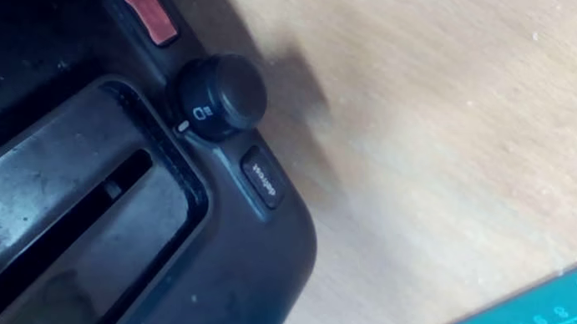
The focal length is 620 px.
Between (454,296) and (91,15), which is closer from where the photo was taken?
(91,15)

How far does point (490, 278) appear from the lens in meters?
0.343

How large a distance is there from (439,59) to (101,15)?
0.146m

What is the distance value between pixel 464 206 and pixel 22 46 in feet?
0.721

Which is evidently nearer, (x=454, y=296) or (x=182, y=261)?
(x=182, y=261)

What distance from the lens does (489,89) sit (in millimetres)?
276

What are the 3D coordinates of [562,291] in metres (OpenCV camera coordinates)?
(0.146, 0.069, 0.321)

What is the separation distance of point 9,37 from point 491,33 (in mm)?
188

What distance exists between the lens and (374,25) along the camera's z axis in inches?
11.19

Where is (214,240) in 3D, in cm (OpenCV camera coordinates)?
(-3.2, 3.3, 26.5)

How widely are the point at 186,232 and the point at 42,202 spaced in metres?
0.060

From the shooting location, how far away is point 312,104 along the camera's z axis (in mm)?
328

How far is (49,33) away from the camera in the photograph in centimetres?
23.1

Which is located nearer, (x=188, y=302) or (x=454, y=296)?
(x=188, y=302)

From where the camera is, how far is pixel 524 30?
0.253 m

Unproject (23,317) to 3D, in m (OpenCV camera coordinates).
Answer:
(-0.082, 0.048, 0.202)

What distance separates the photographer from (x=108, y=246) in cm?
22.9

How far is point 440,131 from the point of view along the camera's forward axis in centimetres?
30.1

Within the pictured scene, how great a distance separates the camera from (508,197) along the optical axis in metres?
0.305

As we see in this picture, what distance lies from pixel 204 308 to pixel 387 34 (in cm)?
14.7

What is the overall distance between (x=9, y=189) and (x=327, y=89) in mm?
163
